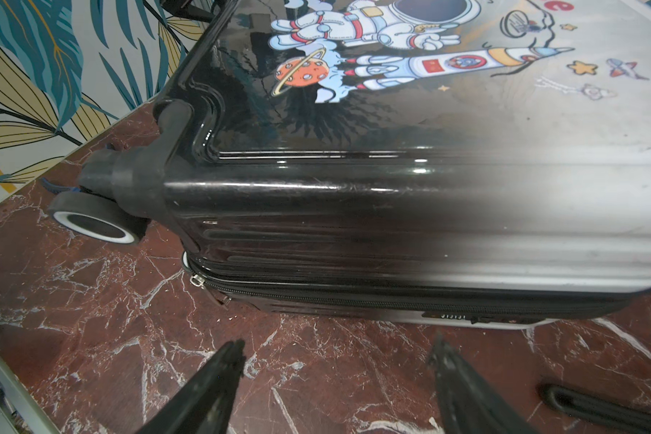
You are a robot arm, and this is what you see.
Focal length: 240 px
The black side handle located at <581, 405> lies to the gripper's right.
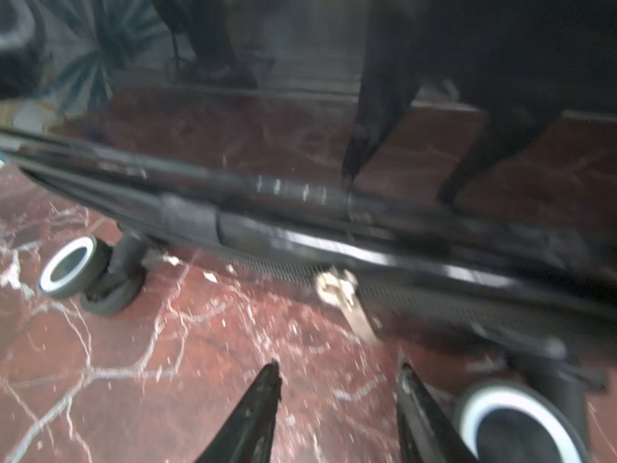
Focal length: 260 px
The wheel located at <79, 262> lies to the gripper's left.
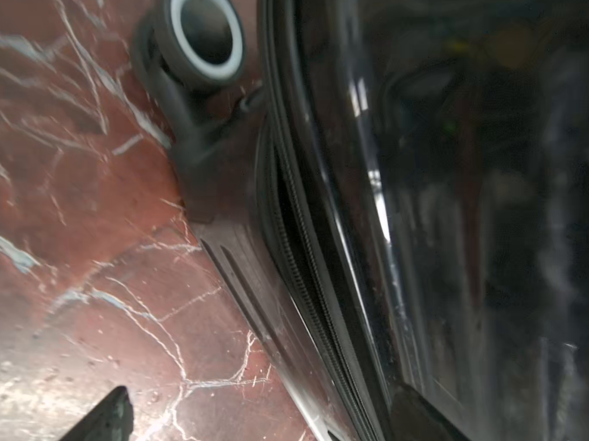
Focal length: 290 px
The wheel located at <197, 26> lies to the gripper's left.
